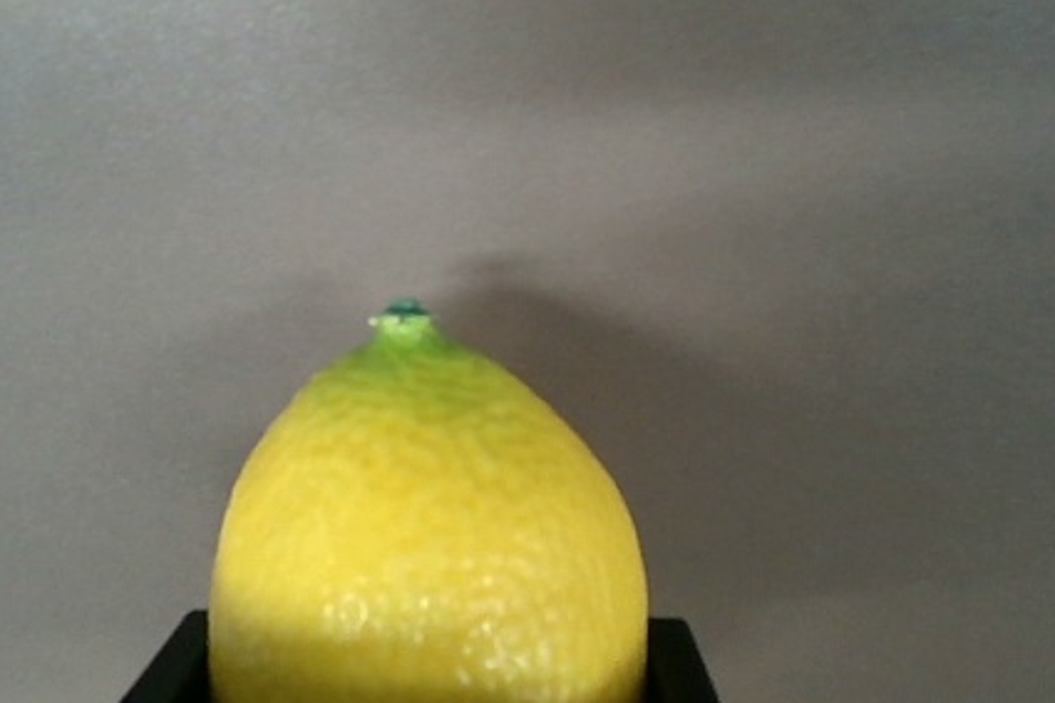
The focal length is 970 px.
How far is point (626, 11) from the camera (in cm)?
15.5
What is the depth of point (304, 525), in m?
0.124
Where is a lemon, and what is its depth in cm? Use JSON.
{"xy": [430, 607], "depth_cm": 11.7}
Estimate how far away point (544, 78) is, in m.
0.160
